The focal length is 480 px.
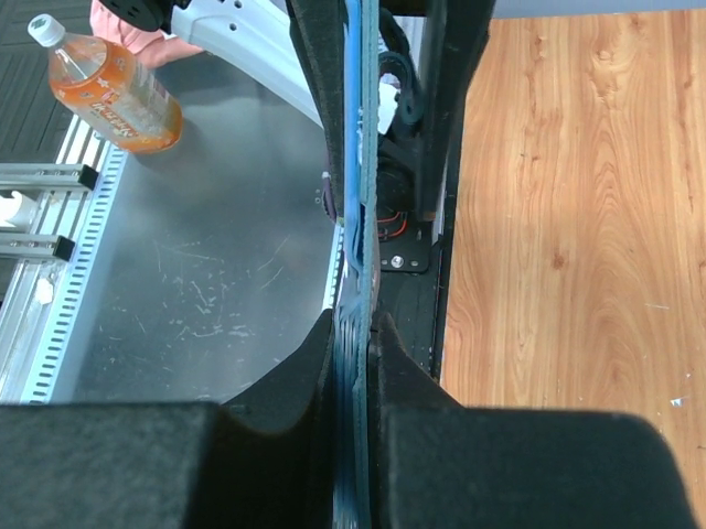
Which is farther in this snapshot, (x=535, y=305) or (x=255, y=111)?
(x=255, y=111)

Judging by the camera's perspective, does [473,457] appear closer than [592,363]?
Yes

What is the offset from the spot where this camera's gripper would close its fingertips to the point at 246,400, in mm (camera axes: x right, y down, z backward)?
(-20, 4, 70)

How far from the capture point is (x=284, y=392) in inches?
3.27

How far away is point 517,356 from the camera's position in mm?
480

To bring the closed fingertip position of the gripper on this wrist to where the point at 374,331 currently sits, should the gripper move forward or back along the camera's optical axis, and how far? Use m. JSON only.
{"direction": "back", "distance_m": 0.029}

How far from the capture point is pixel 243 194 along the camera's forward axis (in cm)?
63.0

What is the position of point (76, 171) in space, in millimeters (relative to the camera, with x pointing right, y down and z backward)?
(-389, -132, -686)

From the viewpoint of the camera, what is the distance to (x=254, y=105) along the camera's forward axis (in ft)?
2.220

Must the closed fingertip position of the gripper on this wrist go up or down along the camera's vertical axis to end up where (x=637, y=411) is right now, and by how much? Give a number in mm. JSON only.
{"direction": "down", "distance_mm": 122}

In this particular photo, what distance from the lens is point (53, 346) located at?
0.625 m

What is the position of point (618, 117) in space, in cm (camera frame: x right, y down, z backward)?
(31.3, -17.3, -53.7)

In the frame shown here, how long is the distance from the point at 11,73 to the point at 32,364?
2.074 m

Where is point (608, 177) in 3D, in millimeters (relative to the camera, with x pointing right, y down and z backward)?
(288, -98, -517)

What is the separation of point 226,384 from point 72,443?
0.543 m

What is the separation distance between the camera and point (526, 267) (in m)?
0.508

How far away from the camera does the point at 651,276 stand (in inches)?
18.59

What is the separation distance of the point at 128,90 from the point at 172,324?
0.288 m

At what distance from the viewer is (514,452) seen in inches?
1.22

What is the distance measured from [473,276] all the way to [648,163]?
0.234 metres

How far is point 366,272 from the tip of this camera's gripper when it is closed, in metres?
0.043

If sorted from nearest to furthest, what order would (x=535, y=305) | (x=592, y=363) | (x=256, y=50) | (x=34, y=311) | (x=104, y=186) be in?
(x=256, y=50) < (x=592, y=363) < (x=535, y=305) < (x=34, y=311) < (x=104, y=186)

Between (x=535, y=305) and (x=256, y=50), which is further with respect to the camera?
(x=535, y=305)

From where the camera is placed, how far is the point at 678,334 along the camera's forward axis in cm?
44.8

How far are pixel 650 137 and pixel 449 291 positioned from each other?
0.291 m

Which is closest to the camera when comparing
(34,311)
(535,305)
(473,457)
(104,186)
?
(473,457)

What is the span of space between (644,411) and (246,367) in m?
0.415
